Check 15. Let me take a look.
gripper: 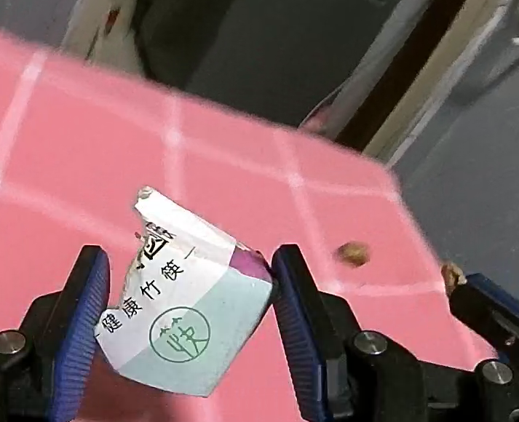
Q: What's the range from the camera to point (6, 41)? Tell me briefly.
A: 26.4 centimetres or so.
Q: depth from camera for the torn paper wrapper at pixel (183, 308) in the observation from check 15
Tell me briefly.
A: Approximately 10.0 centimetres.
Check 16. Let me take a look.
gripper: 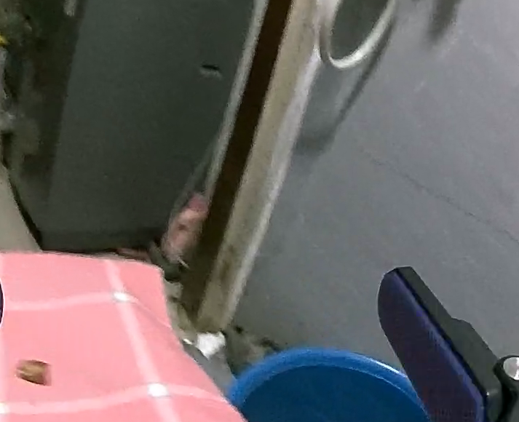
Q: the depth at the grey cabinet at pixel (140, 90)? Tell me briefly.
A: Its depth is about 107.2 centimetres.
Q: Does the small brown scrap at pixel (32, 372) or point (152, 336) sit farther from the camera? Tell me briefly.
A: Point (152, 336), it's more distant.
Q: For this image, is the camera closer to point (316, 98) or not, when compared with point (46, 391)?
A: no
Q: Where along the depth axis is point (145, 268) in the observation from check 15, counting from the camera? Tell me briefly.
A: Roughly 10.0 centimetres.
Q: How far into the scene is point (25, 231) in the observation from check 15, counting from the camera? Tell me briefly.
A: The depth is 18.0 centimetres.
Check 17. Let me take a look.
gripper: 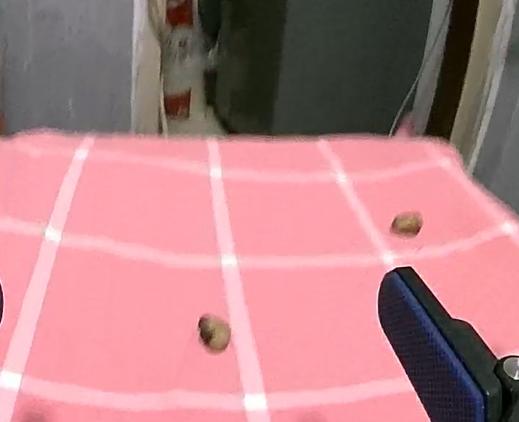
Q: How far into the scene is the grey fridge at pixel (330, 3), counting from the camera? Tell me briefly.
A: 103.5 centimetres.
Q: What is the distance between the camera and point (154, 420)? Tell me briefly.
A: Estimated at 16.6 centimetres.
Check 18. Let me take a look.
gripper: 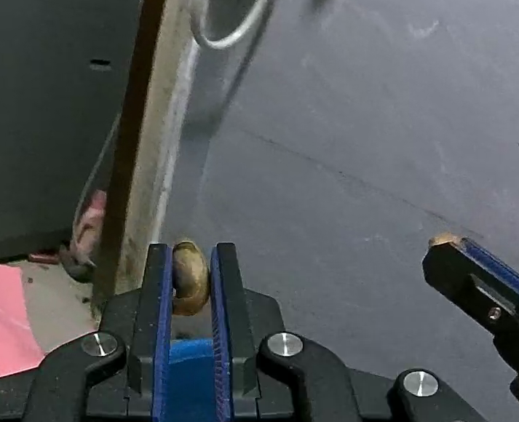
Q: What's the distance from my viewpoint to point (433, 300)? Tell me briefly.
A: I'd say 66.9 centimetres.
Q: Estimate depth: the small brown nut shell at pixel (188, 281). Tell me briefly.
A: The depth is 11.9 centimetres.
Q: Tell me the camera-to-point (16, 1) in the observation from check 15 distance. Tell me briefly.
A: Roughly 50.1 centimetres.
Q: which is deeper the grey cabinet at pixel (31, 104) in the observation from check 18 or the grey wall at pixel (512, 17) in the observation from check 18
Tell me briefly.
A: The grey cabinet is further away.
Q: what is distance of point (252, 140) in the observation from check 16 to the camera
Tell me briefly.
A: The depth is 95.5 centimetres.
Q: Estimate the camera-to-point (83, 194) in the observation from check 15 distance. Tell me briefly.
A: 22.0 centimetres or so.
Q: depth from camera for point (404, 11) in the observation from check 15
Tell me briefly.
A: Its depth is about 116.6 centimetres.
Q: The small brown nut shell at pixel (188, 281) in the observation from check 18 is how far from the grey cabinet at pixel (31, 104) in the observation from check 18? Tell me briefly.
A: ~105.9 centimetres
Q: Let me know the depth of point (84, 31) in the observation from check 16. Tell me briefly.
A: Around 90.5 centimetres.
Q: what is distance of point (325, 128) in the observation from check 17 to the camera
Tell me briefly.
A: The camera is 124.8 centimetres from point (325, 128) in the observation from check 17.
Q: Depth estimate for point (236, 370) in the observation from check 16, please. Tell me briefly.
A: Depth: 99.8 centimetres.
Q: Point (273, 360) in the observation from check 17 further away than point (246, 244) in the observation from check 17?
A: no
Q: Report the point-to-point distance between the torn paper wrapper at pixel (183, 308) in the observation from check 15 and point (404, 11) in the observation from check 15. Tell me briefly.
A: The distance is about 129.8 centimetres.
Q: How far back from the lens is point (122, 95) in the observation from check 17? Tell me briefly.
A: About 66.5 centimetres from the camera.
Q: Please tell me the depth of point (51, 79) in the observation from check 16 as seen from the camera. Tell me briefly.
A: Looks like 104.0 centimetres.
